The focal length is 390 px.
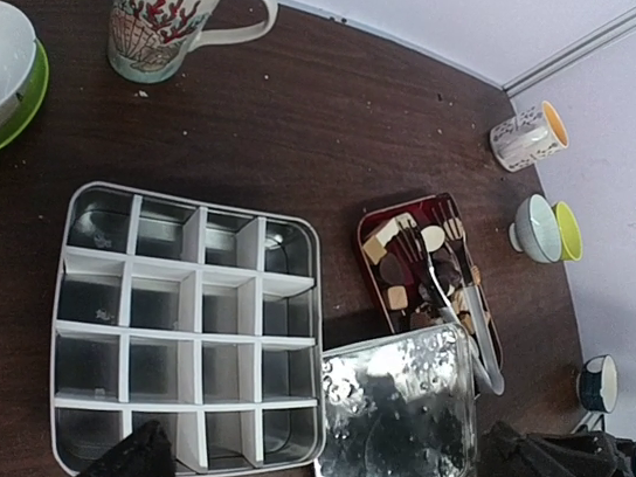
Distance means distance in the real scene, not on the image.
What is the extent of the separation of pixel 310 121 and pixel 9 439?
400 millimetres

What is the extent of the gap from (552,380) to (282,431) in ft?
1.657

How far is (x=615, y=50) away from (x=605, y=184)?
289 mm

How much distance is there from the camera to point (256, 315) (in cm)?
26.6

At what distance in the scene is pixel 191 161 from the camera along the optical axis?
32.4cm

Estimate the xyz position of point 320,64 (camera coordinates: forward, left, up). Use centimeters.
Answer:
(45.3, -0.3, 21.3)

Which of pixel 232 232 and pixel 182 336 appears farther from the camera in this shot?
pixel 232 232

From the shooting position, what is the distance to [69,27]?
288 millimetres

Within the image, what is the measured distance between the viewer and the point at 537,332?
0.555m

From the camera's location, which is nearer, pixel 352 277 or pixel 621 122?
pixel 352 277

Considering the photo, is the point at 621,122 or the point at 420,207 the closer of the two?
the point at 420,207

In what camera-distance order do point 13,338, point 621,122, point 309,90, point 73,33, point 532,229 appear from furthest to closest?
point 621,122
point 532,229
point 309,90
point 73,33
point 13,338

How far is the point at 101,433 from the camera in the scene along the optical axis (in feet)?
0.732

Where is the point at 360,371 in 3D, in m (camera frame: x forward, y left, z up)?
(0.323, -0.036, -0.114)

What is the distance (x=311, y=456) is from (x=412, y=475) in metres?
0.148

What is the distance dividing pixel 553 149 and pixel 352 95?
0.352 metres

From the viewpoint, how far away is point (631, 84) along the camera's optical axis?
1.898 feet

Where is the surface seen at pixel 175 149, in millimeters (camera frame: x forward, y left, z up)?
(319, 122, 77)

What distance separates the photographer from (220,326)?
30.0cm

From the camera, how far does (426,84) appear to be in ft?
1.884

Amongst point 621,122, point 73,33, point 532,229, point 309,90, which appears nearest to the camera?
point 73,33

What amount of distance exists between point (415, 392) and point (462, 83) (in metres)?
0.553

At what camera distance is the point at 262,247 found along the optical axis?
0.923 feet
